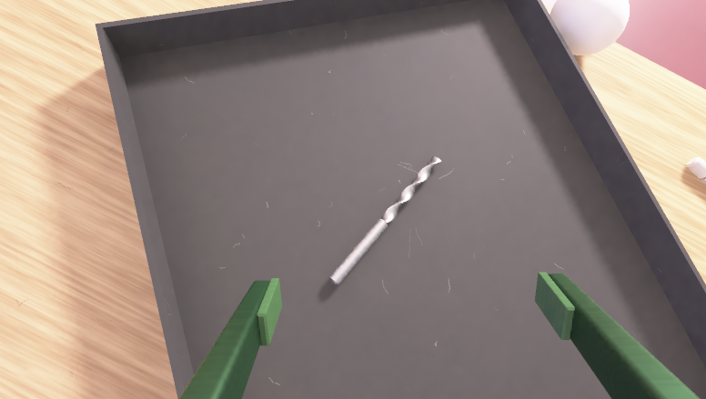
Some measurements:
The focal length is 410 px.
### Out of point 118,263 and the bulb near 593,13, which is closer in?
point 118,263

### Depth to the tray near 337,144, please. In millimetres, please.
~184mm

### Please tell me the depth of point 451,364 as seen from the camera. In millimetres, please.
~162mm

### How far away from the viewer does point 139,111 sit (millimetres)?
~173mm

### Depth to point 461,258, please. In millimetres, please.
~177mm

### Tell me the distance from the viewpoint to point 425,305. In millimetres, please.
~167mm

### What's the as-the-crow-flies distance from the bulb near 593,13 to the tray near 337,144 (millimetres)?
~142mm

